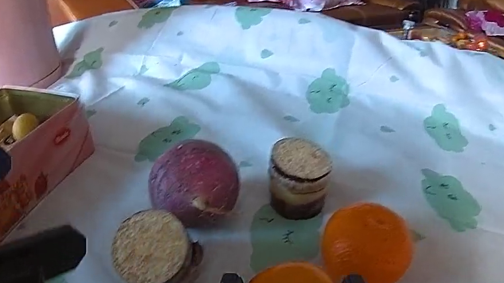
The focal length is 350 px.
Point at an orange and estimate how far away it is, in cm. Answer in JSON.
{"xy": [366, 239], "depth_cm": 16.0}
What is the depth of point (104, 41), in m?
0.394
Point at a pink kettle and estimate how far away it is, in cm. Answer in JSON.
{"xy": [13, 58], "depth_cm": 30.2}
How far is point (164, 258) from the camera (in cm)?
14.0
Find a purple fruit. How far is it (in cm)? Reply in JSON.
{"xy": [194, 182], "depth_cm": 17.2}
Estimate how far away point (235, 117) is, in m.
0.296
